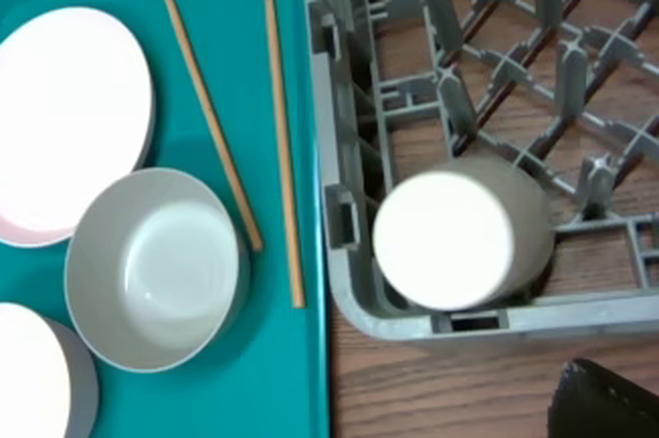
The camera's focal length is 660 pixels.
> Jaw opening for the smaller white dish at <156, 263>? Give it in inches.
4.6 inches
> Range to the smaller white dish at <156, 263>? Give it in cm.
43.6 centimeters
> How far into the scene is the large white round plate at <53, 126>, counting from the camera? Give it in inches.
20.0 inches
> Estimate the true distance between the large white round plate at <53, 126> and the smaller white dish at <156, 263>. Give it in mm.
147 millimeters
